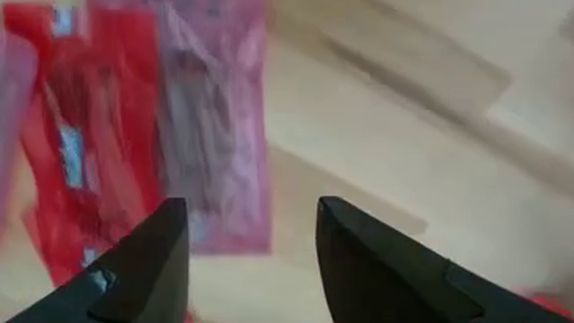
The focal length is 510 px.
closer to camera (the spot at pixel x=573, y=68 vs the spot at pixel x=441, y=319) ... The spot at pixel x=441, y=319.
the spot at pixel x=162, y=11 range from camera ... 15.2 cm.
sensor-to-spot at pixel x=165, y=138 distance ... 17.1 cm.
the spot at pixel x=573, y=68 ↔ the spot at pixel x=549, y=24 distance ... 1.7 cm.
estimated depth of the spot at pixel x=549, y=24 ... 15.8 cm.
